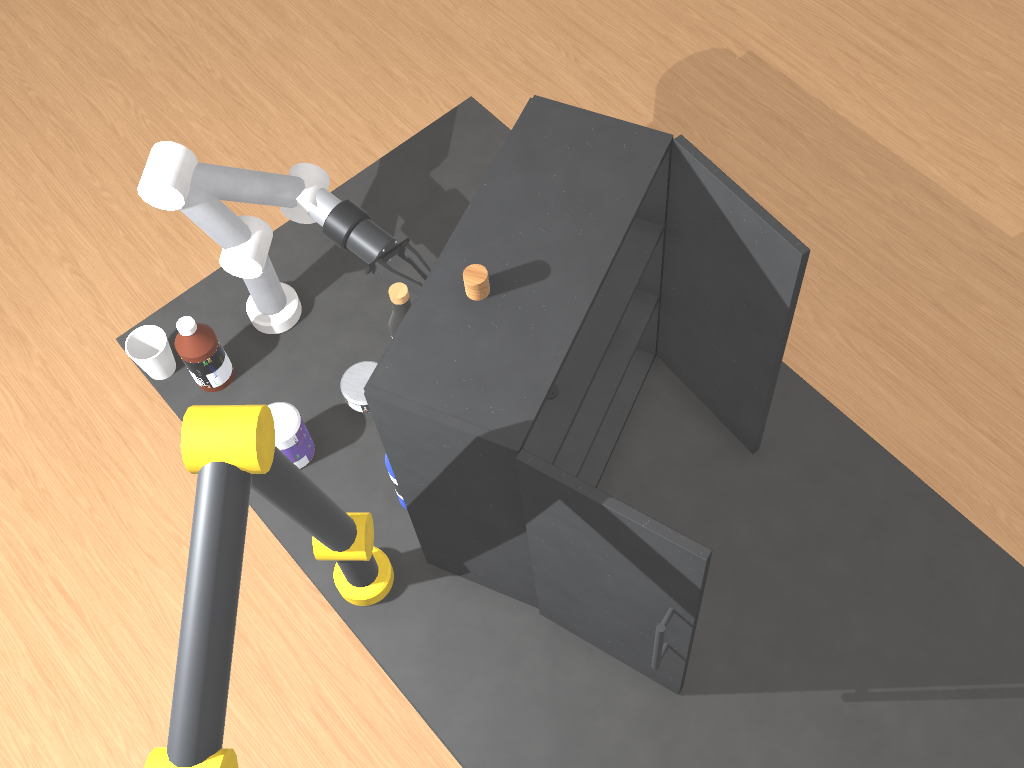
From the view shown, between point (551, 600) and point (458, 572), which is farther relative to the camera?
point (458, 572)

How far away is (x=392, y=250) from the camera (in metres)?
1.963

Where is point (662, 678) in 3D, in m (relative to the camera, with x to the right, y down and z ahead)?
(0.216, 0.422, 1.673)

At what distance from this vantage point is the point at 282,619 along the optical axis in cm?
259.8

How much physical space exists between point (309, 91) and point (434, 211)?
4.560ft

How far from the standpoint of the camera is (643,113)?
3245mm

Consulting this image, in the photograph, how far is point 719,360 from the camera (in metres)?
1.775

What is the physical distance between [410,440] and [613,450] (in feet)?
1.861

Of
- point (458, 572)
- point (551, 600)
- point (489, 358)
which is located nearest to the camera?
point (489, 358)

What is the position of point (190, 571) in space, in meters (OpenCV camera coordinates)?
(-0.312, 0.182, 1.133)

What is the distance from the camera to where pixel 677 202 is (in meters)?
1.593

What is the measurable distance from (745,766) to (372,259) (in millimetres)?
979

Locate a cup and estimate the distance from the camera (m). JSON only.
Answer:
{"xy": [151, 351], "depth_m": 2.030}

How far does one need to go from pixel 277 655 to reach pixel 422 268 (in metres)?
1.051

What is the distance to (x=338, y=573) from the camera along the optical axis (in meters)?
1.791

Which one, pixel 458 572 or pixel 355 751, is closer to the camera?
pixel 458 572

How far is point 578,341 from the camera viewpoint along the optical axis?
1.573 meters

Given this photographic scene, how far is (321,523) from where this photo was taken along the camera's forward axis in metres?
1.468
